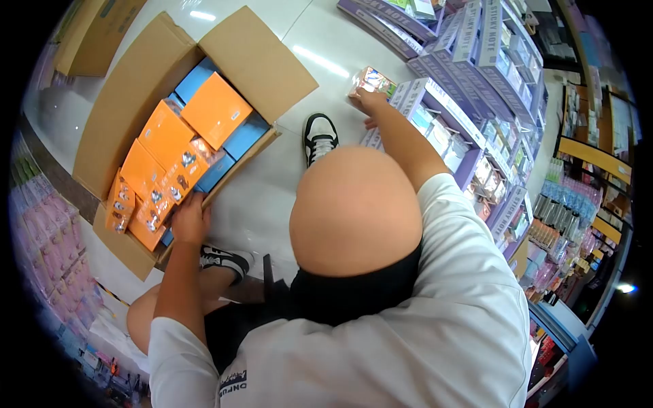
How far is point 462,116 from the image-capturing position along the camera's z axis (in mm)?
504

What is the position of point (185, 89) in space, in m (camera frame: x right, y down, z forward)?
(-0.337, -0.244, 0.361)

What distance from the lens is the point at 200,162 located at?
321 millimetres

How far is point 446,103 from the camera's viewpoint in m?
0.479

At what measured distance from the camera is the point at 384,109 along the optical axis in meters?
0.417

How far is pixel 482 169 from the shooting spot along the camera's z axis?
59.8 cm

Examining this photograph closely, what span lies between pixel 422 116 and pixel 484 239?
47.6 cm

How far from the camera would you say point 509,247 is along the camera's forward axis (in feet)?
2.537

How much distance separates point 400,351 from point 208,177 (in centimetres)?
50.4

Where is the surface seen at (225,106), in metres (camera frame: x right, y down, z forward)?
(-0.203, -0.170, 0.351)

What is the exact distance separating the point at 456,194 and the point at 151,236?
26.55 inches

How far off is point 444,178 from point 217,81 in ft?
1.446

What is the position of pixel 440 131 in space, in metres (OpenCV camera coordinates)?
(0.351, -0.192, 0.572)

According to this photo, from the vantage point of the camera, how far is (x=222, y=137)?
37.7 cm

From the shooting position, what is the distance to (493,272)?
151 mm

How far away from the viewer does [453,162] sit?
61.7 cm

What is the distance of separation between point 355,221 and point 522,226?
3.467 feet

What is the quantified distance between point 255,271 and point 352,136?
2.073ft
